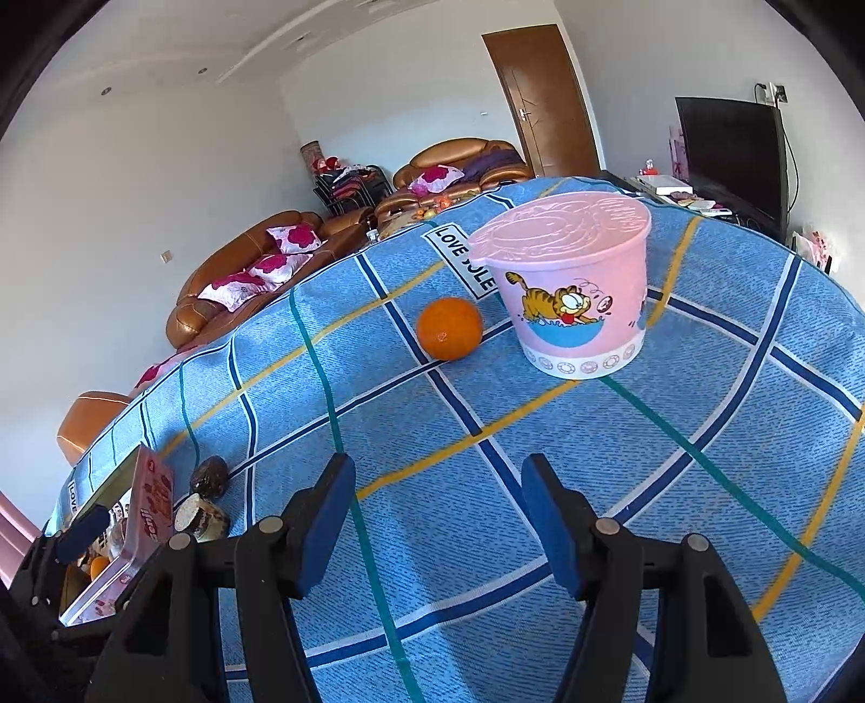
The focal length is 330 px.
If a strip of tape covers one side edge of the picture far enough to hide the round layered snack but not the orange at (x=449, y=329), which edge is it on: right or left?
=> Left
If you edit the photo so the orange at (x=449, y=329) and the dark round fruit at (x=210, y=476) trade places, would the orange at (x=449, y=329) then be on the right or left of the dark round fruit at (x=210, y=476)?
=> Left
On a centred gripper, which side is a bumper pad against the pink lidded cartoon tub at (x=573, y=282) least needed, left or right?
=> Left
